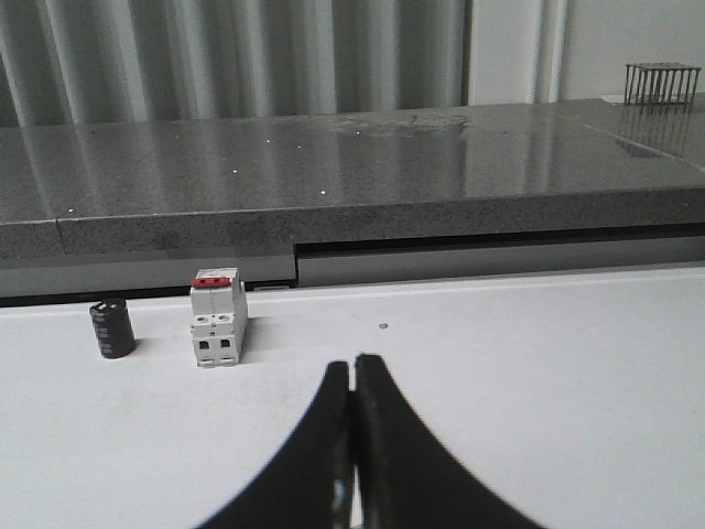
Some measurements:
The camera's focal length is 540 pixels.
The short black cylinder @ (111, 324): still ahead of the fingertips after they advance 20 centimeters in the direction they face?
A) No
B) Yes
B

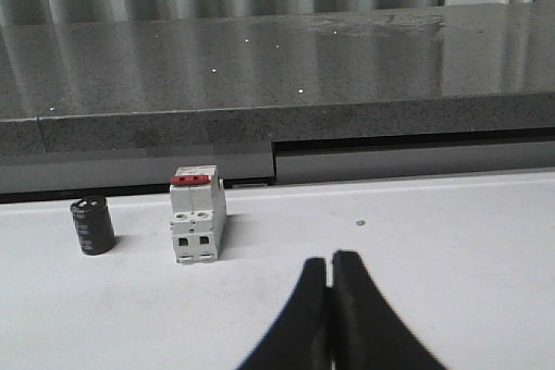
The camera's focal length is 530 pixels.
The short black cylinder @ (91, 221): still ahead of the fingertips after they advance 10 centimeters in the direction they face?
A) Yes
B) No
A

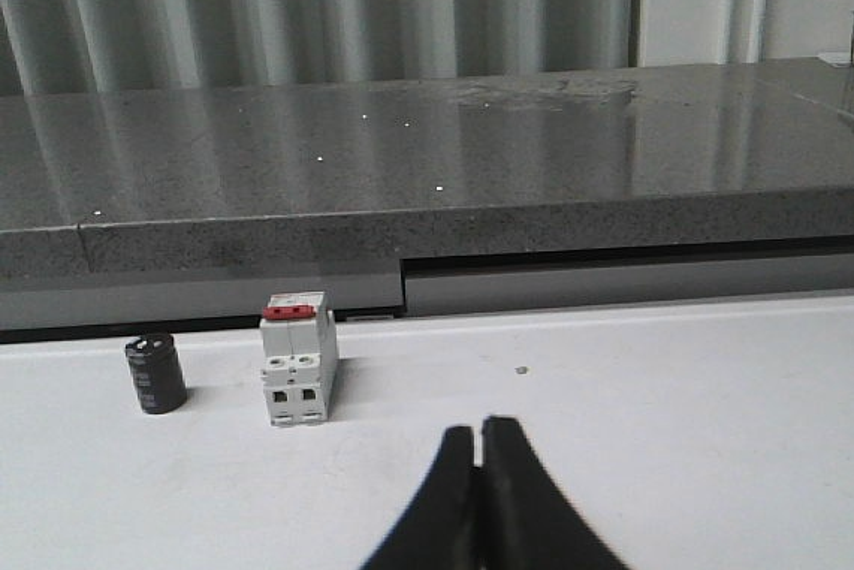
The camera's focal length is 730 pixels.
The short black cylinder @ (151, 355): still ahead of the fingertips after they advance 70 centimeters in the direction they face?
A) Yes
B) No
B

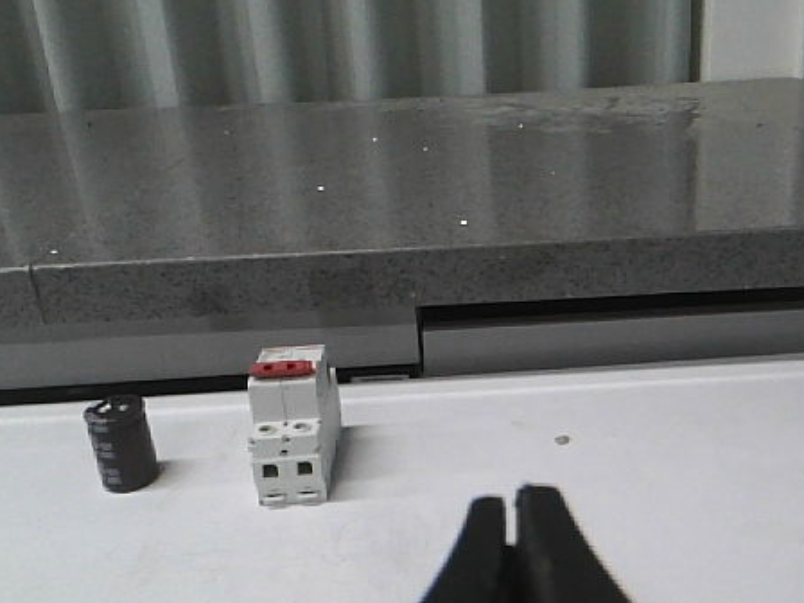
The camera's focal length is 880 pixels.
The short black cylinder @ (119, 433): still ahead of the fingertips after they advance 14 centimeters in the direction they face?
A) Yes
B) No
A

